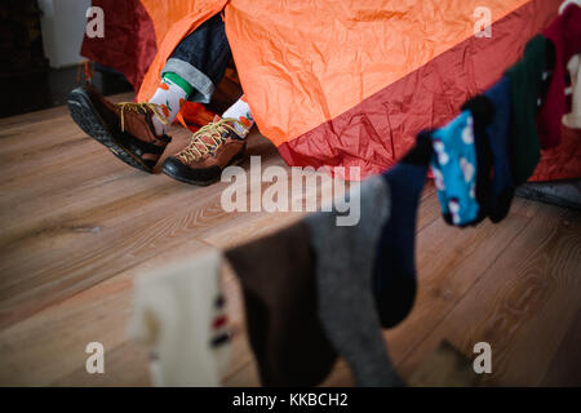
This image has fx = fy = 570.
For the brown leather hiking boot at (120, 127) and the spot at pixel (458, 269), whose distance to the camera is larger? Reply in plain English.

The farther one is the brown leather hiking boot at (120, 127).

Along the viewing direction, how far away is the spot at pixel (397, 145)? Reply in plain English.

About 1.33 m from the camera.

What is the depth value of the pant leg at (202, 58)? Reply in plain English.

It's 1.49 m away.

What's the distance from my viewpoint to the grey knitted sock at (354, 284)? Reply in plain English.

The grey knitted sock at (354, 284) sits about 0.72 m away.

Estimate depth: the boot sole at (100, 129). Reply in plain English.

The boot sole at (100, 129) sits about 1.29 m away.

So how far away from us is the spot at pixel (57, 280) in this picture? Reply in plain English.

It's about 1.07 m away.

Please estimate how far the grey knitted sock at (354, 284) lies from the spot at pixel (458, 269). Reply in plain English.

Estimated: 0.46 m.

